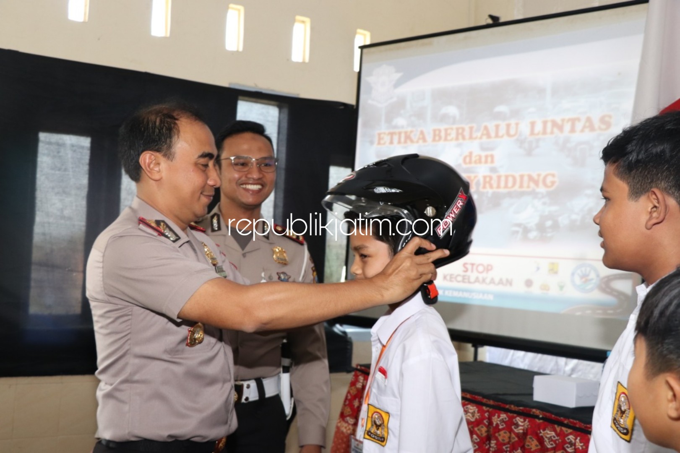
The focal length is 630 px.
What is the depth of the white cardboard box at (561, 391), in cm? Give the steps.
Edge pixels: (532, 387), (597, 396)
Real size ≈ 25.3 cm
Size in the image = √((597 − 532)² + (396 − 387)²) = 66 px
Depth = focal length × real size ÷ size in the image = 630 × 25.3 ÷ 66 = 241.5 cm
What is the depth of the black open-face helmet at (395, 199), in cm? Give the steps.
Edge pixels: (345, 177), (467, 254)
Real size ≈ 36.7 cm
Size in the image = √((467 − 345)² + (254 − 177)²) = 144 px
Depth = focal length × real size ÷ size in the image = 630 × 36.7 ÷ 144 = 160.6 cm
